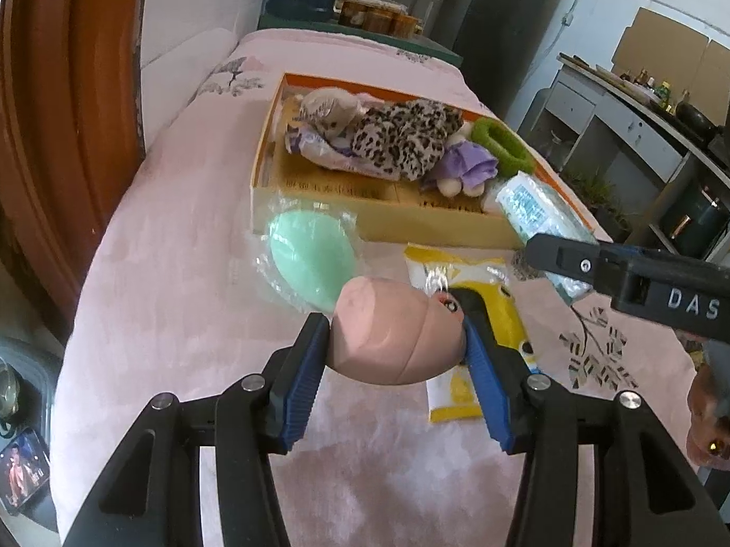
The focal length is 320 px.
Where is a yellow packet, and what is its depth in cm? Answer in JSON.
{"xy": [476, 284], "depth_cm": 19.6}
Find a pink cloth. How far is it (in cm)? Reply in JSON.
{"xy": [154, 289], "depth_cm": 13.4}
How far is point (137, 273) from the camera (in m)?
0.137
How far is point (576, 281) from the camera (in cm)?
14.0
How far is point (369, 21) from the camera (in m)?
1.013
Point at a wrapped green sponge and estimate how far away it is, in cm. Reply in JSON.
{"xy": [311, 258], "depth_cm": 14.9}
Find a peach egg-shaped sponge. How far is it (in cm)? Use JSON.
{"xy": [395, 339], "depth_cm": 9.5}
